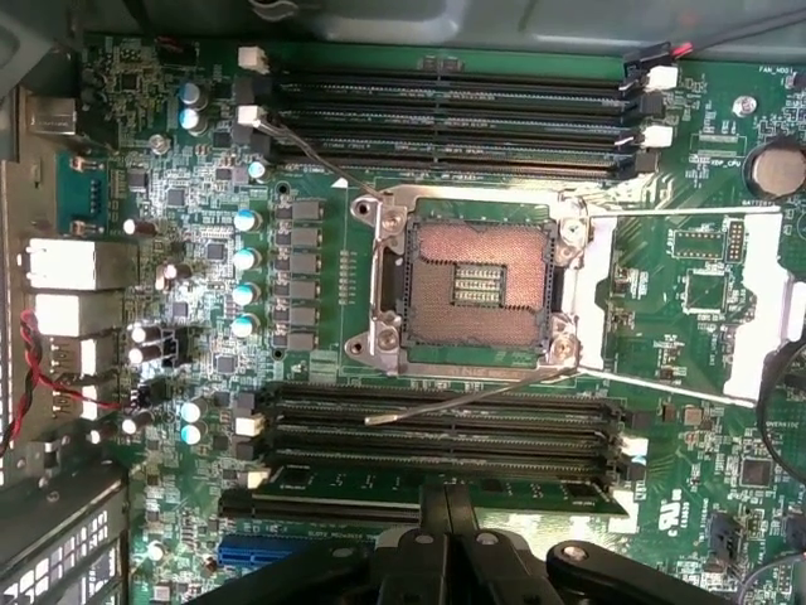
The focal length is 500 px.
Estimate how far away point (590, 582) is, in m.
0.09
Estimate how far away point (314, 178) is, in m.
0.20
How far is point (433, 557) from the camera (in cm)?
9.8
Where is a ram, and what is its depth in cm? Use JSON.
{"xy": [542, 487], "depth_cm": 19.7}
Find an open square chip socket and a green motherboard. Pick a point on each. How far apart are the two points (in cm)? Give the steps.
Open square chip socket: pixel (476, 284), depth ≈ 20.0 cm
Green motherboard: pixel (705, 315), depth ≈ 20.1 cm
Difference in the image plane ≈ 9.5 cm
Depth difference = 20.1 − 20.0 = 0.1 cm
Distance = √(difference in the image plane² + depth difference²) = √(9.5² + 0.1²) = 9.5 cm
